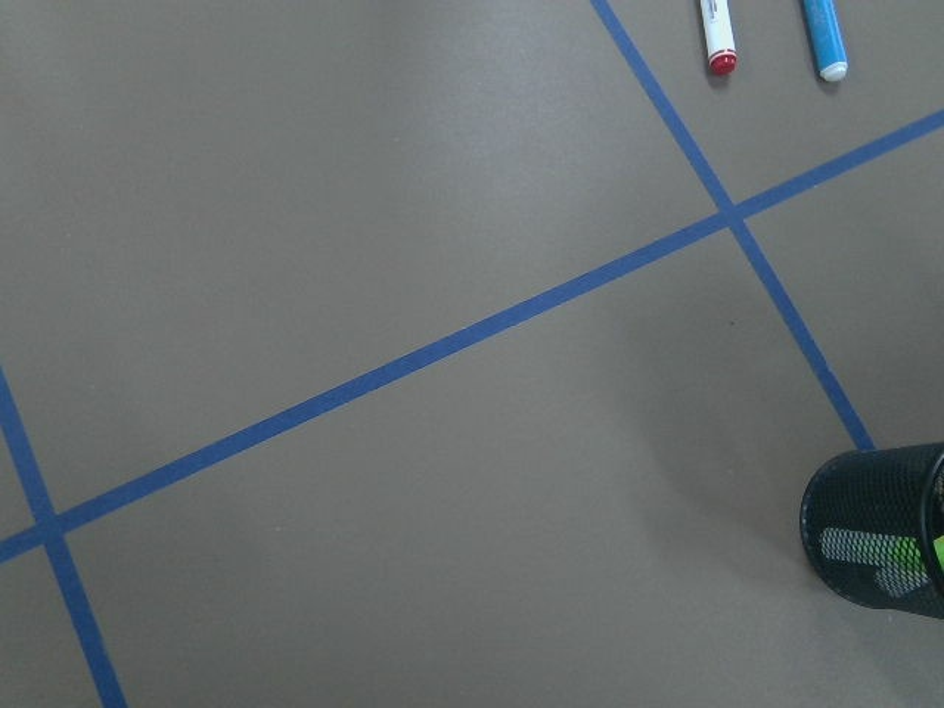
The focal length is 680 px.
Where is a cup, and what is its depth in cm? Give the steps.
Location: (878, 524)
Edge pixels: (871, 452), (871, 608)
Size in pixels = 608 - 452 = 156 px
Physical size ≈ 7.7 cm
Depth = focal length · physical size / size in pixels = 680 · 7.7 / 156 = 33.6 cm
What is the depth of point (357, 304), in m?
0.375
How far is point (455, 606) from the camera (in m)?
0.346
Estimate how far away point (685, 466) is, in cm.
36.9
